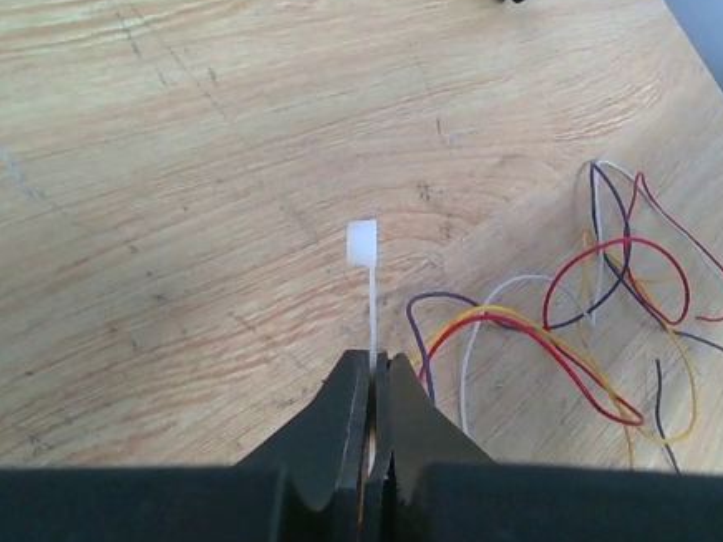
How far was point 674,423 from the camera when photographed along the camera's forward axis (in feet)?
1.107

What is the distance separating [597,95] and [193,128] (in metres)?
0.307

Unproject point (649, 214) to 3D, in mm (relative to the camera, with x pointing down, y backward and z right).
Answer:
(-36, -414, 185)

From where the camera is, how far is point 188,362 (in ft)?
0.644

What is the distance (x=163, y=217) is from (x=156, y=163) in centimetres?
2.0

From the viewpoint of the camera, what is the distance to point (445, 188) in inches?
11.86

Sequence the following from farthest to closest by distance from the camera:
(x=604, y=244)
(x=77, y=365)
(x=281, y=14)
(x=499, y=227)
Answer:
1. (x=604, y=244)
2. (x=499, y=227)
3. (x=281, y=14)
4. (x=77, y=365)

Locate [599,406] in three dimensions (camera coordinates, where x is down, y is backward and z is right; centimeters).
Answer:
(6.4, -30.3, 11.3)

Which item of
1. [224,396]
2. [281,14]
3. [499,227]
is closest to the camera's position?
[224,396]

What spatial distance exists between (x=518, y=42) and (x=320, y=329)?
0.257 metres

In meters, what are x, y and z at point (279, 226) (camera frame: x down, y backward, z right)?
(-0.016, -0.237, -0.030)

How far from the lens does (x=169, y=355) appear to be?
194 millimetres

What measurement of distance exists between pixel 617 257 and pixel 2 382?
31.5 centimetres

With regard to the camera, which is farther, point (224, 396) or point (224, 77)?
point (224, 77)

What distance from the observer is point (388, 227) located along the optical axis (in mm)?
270

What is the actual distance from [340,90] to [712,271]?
0.300m

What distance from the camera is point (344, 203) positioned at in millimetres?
261

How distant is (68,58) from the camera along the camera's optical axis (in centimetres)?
21.3

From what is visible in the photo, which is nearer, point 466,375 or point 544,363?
point 466,375

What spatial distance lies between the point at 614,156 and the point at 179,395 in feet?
1.083

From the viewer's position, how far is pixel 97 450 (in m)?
0.172

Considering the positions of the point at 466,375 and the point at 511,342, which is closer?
the point at 466,375

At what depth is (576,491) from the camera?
0.033 meters
